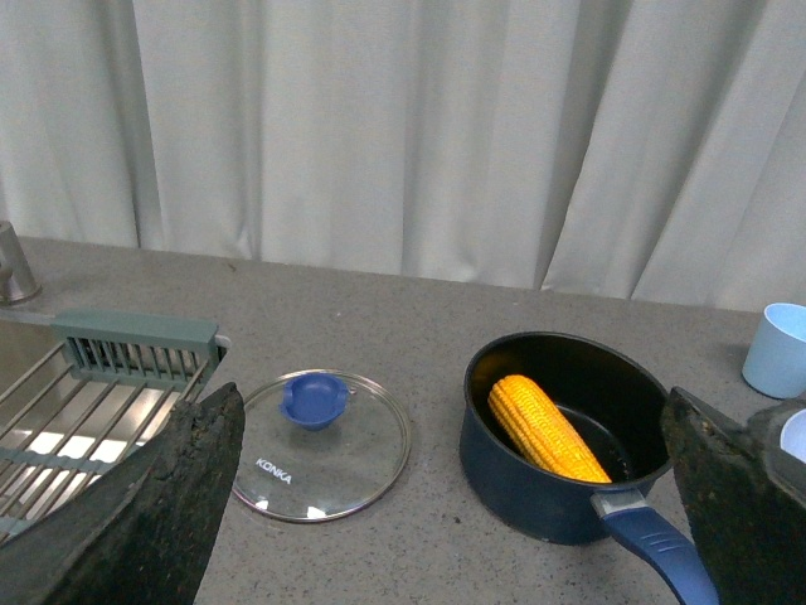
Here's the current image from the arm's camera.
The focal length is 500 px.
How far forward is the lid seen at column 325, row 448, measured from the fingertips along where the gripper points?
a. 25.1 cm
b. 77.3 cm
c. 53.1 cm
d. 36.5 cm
a.
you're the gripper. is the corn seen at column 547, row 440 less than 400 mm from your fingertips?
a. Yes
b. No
a.
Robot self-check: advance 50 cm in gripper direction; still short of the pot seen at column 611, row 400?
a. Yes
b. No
b.
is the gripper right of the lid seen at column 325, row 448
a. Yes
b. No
a.
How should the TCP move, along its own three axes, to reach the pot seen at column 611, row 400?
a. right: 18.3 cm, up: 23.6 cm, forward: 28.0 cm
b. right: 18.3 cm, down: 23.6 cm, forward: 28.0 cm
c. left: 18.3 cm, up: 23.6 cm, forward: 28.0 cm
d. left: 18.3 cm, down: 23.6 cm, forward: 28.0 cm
b.
